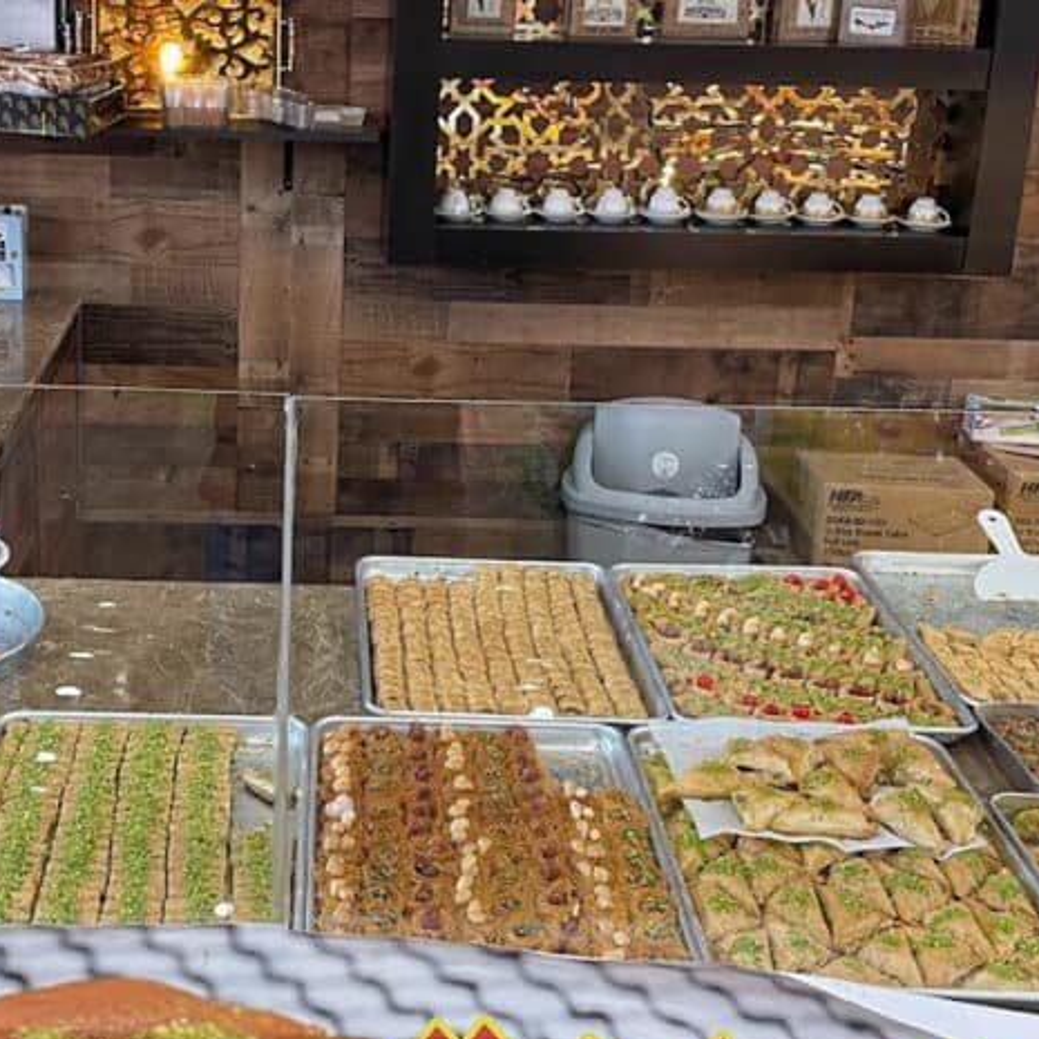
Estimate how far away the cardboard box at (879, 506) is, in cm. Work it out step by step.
Edge pixels: (790, 496), (995, 505)
True size ~ 30.9 cm
Size in pixels = sqrt((995 - 790)**2 + (505 - 496)**2) = 205 px
Focal length ~ 1920 px
Distance = focal length * true size / size in pixels = 1920 * 30.9 / 205 = 289.4 cm
